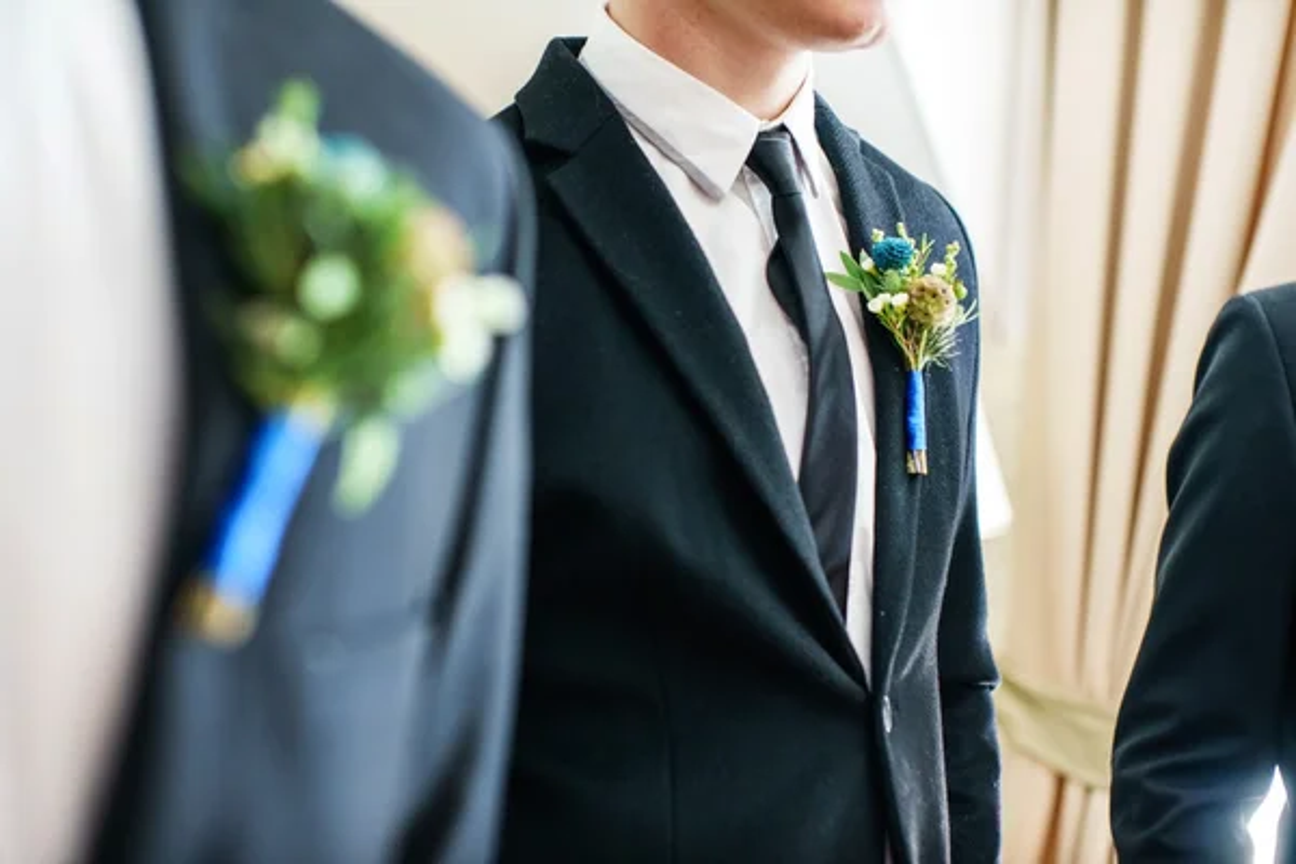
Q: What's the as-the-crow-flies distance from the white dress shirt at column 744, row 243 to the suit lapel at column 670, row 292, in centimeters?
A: 7.5 centimetres
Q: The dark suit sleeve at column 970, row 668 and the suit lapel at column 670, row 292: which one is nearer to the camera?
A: The suit lapel
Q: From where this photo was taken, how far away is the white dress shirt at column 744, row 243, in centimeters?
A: 100.9 centimetres
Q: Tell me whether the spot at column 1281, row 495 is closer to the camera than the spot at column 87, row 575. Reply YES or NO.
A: NO
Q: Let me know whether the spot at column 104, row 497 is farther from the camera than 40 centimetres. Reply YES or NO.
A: YES
